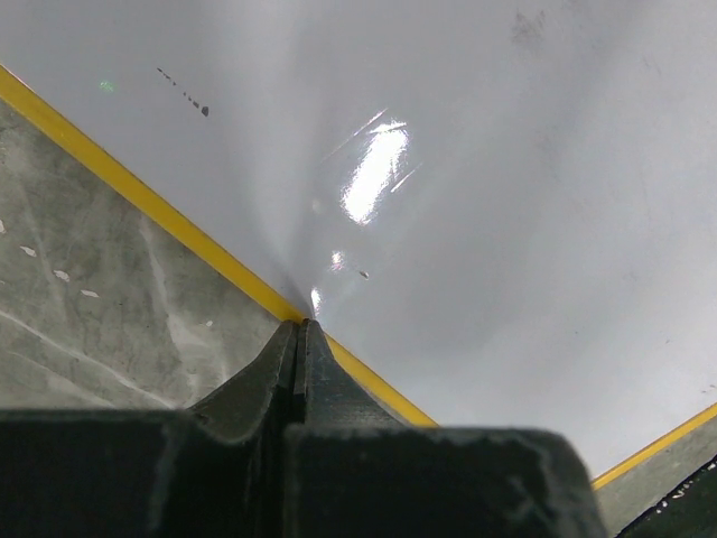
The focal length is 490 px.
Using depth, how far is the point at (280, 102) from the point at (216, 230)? 3.9 cm
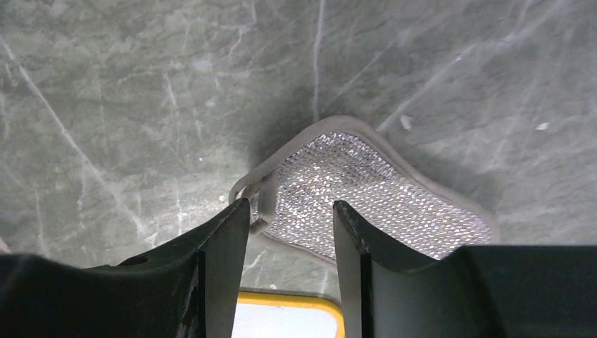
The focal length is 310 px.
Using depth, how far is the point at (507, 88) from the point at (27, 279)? 19.5 cm
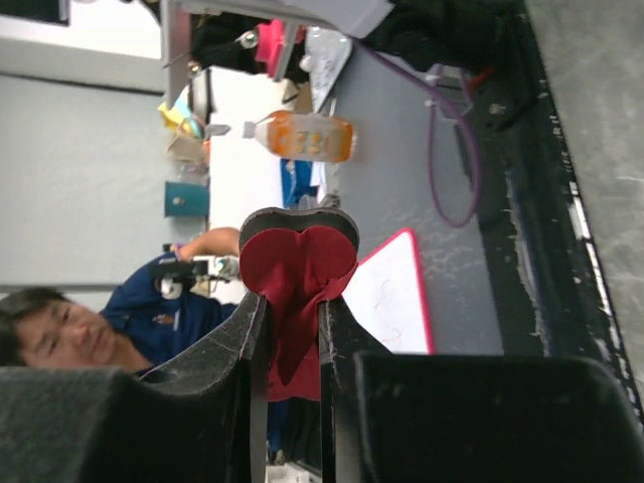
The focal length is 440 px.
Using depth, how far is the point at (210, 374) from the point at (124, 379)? 3.8 cm
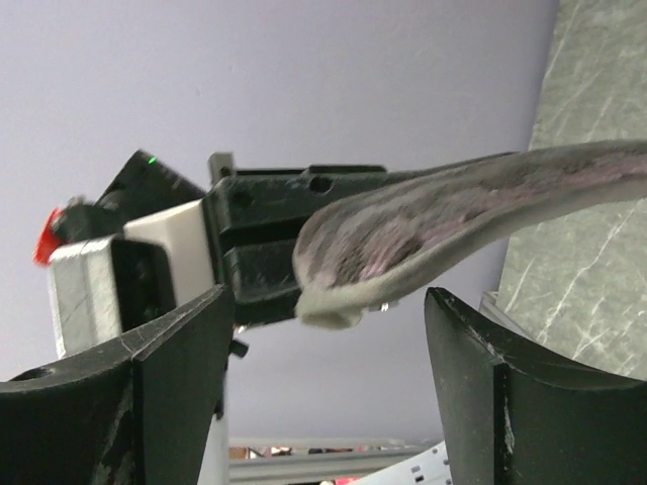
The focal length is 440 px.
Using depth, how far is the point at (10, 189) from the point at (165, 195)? 46.0 cm
